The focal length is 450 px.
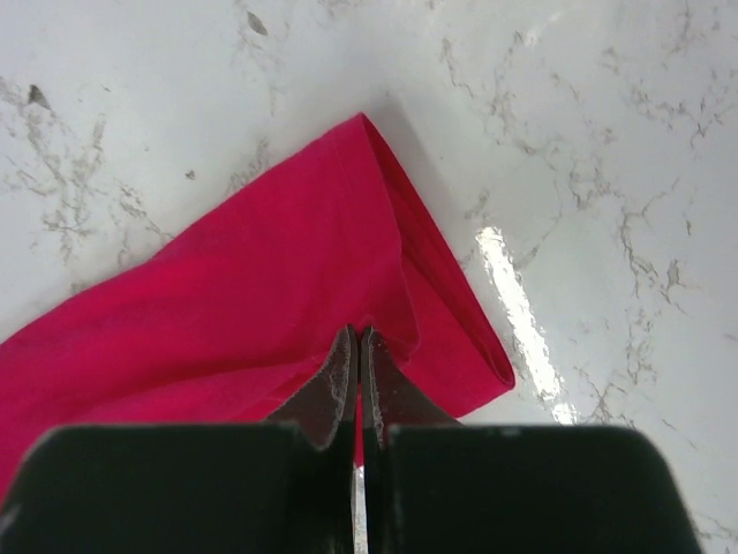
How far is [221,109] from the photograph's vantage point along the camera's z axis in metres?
0.224

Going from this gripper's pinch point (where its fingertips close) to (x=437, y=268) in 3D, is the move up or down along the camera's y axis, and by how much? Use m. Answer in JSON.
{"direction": "up", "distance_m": 0.025}

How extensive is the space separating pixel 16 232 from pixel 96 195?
0.058 meters

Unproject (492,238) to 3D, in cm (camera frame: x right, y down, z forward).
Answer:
(6.0, -1.9, 21.4)

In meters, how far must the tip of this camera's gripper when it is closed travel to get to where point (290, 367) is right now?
0.096

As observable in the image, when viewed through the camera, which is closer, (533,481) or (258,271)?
(533,481)

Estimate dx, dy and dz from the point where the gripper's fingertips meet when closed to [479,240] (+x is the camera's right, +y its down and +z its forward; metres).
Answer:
(0.055, -0.039, 0.066)

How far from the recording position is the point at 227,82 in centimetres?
22.2

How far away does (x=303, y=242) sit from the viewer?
8.79 inches

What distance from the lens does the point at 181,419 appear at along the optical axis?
24.4cm

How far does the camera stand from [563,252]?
0.210 metres

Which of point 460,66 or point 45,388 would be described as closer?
point 460,66

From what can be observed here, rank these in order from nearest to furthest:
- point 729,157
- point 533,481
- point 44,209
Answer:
point 533,481 → point 729,157 → point 44,209

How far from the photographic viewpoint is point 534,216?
209 mm

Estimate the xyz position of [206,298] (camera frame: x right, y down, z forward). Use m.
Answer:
(-0.084, 0.011, 0.237)

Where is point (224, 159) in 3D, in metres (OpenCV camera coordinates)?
(-0.072, -0.060, 0.228)

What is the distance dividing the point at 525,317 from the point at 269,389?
0.135 metres

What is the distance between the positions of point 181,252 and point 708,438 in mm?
275

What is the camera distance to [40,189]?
0.249 meters

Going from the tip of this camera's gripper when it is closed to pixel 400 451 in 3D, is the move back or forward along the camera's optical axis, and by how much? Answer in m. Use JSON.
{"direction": "back", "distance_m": 0.116}

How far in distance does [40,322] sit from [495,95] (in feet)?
0.893

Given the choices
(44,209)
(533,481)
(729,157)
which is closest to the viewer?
(533,481)

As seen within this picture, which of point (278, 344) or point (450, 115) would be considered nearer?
point (450, 115)

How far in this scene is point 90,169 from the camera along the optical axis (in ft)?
0.792

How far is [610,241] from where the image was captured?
205mm

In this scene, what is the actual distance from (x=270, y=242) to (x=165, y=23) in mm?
121

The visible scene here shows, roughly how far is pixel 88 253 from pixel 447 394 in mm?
210
